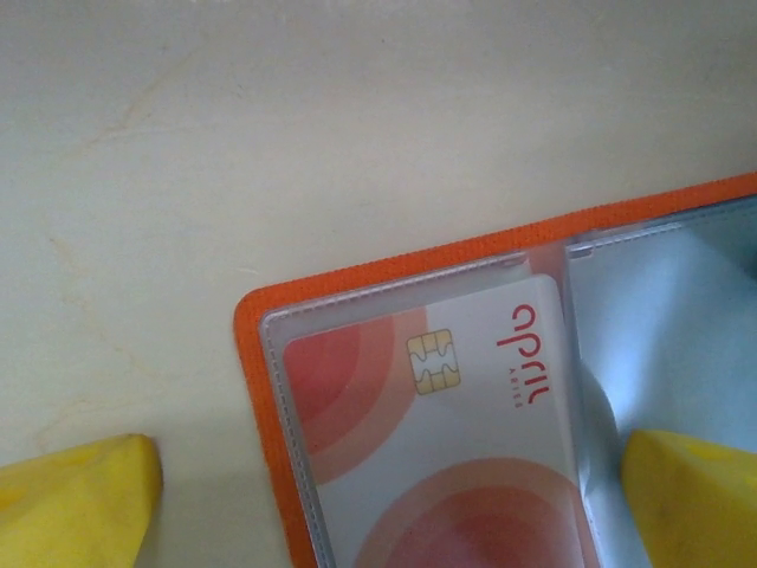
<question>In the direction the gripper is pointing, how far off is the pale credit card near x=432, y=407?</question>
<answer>0.007m</answer>
